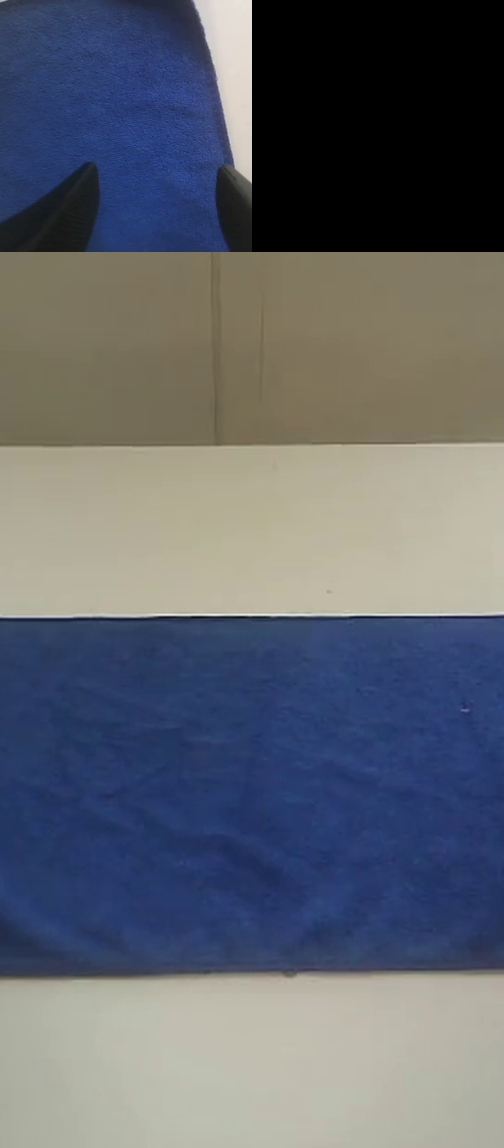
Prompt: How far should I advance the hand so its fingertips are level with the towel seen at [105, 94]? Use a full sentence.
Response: The approach depth from the fingertips to the towel seen at [105, 94] is about 58 mm.

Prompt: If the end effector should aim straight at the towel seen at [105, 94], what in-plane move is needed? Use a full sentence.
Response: The alignment correction needed for the towel seen at [105, 94] in the gripper frame is 31 mm to the left and 26 mm up.

